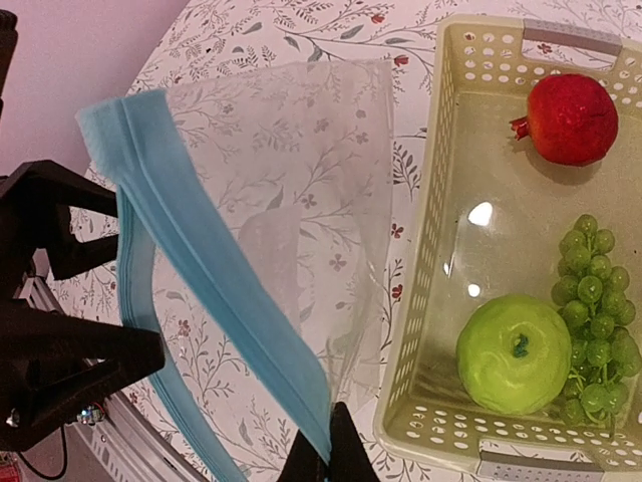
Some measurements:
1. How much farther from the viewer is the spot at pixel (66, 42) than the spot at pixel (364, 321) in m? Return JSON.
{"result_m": 0.118}
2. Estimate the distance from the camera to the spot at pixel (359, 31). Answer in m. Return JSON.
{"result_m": 0.332}
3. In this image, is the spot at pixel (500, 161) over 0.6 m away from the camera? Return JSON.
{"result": false}
